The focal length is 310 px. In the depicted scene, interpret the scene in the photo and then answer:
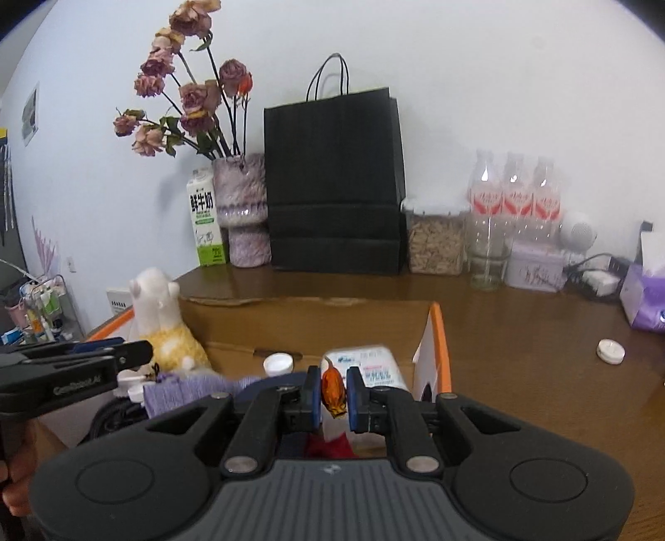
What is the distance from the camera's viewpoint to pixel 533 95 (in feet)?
1.314

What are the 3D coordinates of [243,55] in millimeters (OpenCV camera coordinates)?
(-214, -582, 543)

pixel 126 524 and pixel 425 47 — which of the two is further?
pixel 425 47

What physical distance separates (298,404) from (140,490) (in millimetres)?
60

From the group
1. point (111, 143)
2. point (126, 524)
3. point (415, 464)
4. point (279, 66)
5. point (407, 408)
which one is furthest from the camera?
point (111, 143)

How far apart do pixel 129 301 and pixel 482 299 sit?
122.8 centimetres

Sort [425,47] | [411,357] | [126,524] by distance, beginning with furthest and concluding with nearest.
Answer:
[425,47]
[411,357]
[126,524]

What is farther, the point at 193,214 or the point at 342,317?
the point at 193,214

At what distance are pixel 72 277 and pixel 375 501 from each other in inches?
73.40

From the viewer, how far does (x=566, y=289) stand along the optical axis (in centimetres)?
42.4

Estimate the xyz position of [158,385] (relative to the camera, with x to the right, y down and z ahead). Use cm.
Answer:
(-11.8, 5.7, 17.9)

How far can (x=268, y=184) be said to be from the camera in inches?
21.97

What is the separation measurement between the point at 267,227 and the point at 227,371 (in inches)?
15.44

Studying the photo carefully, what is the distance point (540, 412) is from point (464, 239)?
1.110 feet

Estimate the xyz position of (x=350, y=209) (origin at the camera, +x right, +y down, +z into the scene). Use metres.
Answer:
(0.030, -0.157, 0.521)

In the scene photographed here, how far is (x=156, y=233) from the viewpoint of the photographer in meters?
0.863

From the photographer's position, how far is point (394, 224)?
50.2 cm

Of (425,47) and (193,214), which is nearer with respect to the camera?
(425,47)

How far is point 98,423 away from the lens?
0.671ft

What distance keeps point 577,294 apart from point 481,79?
43.2cm

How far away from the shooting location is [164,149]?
526 millimetres

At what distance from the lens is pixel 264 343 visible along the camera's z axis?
13.27 inches

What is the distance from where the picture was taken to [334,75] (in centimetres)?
51.4
